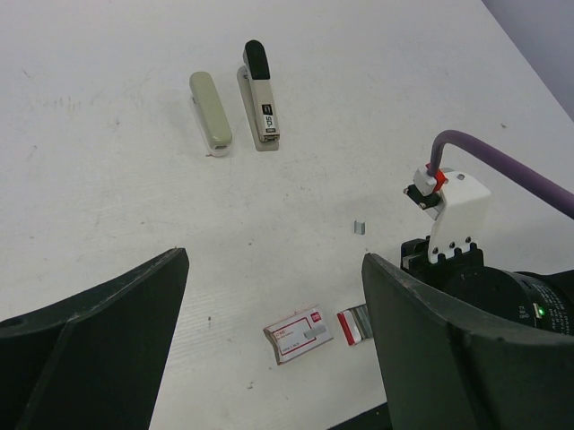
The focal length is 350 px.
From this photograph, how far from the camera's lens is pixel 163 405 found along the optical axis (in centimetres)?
33.2

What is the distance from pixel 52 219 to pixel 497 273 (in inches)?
16.33

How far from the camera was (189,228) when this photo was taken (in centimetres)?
41.1

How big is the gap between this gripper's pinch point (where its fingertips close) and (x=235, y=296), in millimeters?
257

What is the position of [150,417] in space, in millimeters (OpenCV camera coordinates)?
(-44, 65, 114)

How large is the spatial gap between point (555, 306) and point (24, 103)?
0.55 m

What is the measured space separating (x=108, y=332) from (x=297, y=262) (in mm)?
345

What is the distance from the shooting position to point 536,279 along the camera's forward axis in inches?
7.50

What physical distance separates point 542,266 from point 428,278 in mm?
344

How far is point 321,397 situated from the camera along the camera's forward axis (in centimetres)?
36.8

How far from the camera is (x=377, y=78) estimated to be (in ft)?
1.97

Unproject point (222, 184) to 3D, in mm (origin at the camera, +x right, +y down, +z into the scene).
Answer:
(-79, -43, 445)

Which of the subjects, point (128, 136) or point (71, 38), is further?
point (71, 38)

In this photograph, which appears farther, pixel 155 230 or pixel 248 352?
pixel 155 230

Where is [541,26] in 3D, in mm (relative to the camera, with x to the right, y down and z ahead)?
(538, -405, 734)

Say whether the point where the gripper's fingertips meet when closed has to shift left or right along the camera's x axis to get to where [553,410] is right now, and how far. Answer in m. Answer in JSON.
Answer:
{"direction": "right", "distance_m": 0.041}

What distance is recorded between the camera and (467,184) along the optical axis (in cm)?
28.8

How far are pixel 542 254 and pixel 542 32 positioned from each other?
1.701 ft

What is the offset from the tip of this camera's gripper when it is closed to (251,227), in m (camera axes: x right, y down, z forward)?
(-0.036, -0.006, 0.281)

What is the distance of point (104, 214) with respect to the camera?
39.5 cm

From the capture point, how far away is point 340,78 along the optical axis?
0.58 m

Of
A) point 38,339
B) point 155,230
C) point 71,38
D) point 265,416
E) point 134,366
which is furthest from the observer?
point 71,38

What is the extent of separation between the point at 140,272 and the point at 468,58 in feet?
2.57

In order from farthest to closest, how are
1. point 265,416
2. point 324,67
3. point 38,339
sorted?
point 324,67 > point 265,416 > point 38,339

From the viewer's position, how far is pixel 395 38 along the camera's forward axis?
0.66m

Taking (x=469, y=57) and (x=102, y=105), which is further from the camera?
(x=469, y=57)

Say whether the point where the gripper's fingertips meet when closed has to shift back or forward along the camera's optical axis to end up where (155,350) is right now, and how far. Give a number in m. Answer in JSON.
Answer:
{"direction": "back", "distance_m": 0.034}
